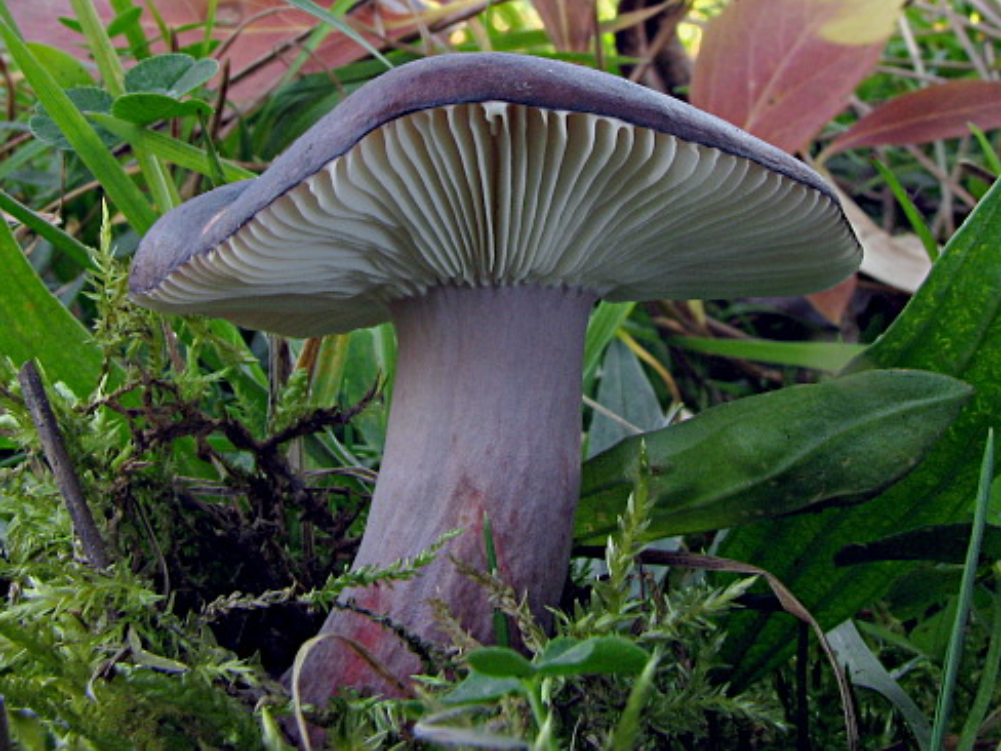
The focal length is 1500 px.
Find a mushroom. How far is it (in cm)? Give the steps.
Pixel: (489, 294)
Edge pixels: (304, 676), (692, 109)
Apparent size = √((692 − 304)² + (676 − 109)²) = 687 px
True size ≈ 7.5 cm
Depth = focal length × true size ÷ apparent size = 1500 × 7.5 ÷ 687 = 16.4 cm
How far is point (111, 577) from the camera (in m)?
0.151
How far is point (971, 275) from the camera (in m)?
0.165
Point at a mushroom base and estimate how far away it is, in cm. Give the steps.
Pixel: (468, 475)
Edge pixels: (382, 692), (538, 286)
Apparent size = √((538 − 382)² + (692 − 286)²) = 435 px
True size ≈ 4.9 cm
Depth = focal length × true size ÷ apparent size = 1500 × 4.9 ÷ 435 = 16.9 cm
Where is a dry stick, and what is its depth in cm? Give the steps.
Pixel: (62, 464)
Edge pixels: (25, 364), (101, 567)
Apparent size = √((101 − 25)² + (567 − 364)²) = 217 px
True size ≈ 2.2 cm
Depth = focal length × true size ÷ apparent size = 1500 × 2.2 ÷ 217 = 15.2 cm
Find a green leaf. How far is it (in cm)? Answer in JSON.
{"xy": [958, 337], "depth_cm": 16.5}
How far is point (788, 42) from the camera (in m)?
0.225
